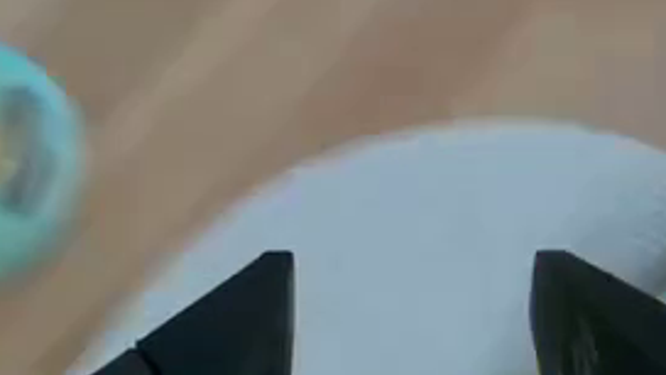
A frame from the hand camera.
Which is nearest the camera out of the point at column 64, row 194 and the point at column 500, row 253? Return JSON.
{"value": "point at column 64, row 194"}
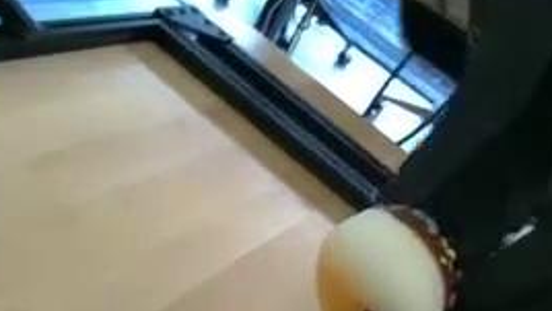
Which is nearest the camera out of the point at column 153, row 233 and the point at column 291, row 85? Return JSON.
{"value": "point at column 153, row 233"}
